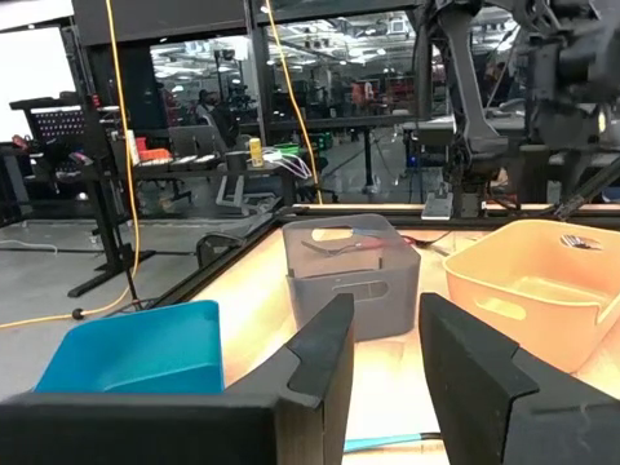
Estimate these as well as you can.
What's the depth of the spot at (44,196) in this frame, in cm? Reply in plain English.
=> Maybe 470.8 centimeters.
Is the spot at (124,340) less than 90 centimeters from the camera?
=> Yes
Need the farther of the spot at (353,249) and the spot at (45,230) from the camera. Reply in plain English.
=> The spot at (45,230) lies farther out.
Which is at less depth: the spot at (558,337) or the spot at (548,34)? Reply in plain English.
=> The spot at (558,337).
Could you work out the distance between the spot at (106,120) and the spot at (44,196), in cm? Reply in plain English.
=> Just about 297.1 centimeters.
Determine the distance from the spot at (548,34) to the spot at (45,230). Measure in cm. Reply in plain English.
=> It's about 501.8 centimeters.
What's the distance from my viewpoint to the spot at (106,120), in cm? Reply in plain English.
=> I'd estimate 231.8 centimeters.
